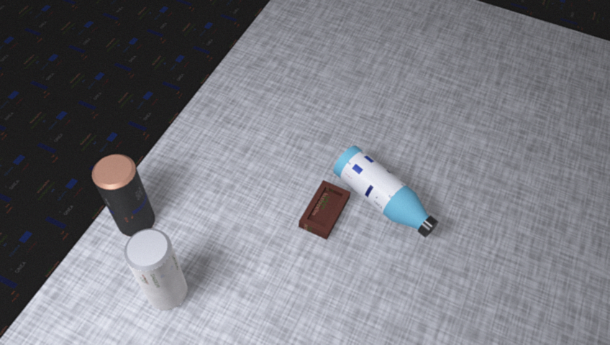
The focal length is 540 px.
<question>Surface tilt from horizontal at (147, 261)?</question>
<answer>2 degrees.</answer>
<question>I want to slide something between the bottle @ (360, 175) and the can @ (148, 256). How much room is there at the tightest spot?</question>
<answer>10 in.</answer>
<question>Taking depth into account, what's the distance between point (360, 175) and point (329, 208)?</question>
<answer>3 in.</answer>
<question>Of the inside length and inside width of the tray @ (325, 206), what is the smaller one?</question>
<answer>1 in.</answer>
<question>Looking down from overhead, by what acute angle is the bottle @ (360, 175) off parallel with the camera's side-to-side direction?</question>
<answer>45 degrees.</answer>
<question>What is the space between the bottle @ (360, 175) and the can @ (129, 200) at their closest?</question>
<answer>11 in.</answer>
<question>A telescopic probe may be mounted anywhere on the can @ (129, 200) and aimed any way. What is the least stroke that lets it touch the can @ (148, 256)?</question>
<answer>3 in.</answer>
